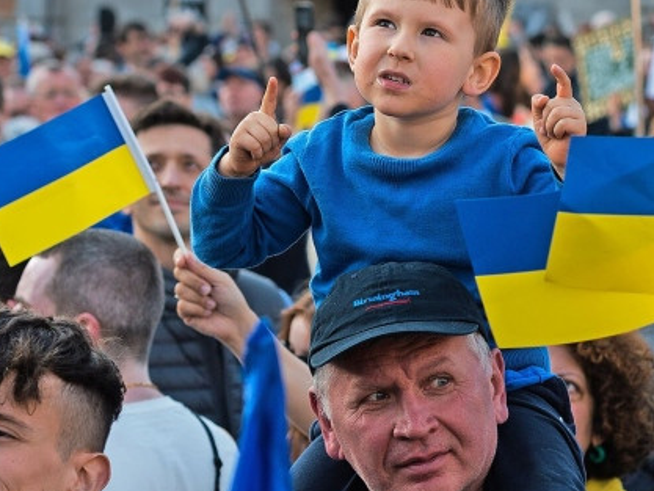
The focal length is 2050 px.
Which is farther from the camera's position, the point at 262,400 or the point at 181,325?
the point at 181,325

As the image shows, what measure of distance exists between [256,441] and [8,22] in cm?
2588

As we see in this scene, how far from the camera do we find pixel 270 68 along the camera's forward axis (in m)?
15.1

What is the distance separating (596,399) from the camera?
4.71m

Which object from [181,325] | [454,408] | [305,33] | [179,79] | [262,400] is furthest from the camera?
[179,79]

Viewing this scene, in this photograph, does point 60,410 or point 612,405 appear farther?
point 612,405

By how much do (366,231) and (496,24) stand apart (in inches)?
19.5

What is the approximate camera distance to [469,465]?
128 inches

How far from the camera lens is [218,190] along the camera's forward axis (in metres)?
3.89

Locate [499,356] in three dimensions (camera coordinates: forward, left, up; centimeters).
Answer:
(342, -29, -19)

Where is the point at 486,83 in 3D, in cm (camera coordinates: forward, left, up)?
(390, -30, 31)

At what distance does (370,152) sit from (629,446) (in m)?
1.24

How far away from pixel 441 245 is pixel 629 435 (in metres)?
1.20

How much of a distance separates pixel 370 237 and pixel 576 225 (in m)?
0.51

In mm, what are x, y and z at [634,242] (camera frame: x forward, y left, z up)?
(3380, -508, 5)

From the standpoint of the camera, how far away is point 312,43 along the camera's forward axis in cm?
816

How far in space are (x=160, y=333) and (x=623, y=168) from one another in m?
2.53

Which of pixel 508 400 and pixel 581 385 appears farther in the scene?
pixel 581 385

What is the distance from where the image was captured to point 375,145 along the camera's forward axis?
3895mm

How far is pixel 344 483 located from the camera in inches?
136

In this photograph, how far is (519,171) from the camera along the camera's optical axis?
3.76 m

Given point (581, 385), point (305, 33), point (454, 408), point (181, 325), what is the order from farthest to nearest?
point (305, 33) > point (181, 325) > point (581, 385) > point (454, 408)

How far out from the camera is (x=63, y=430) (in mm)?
3482
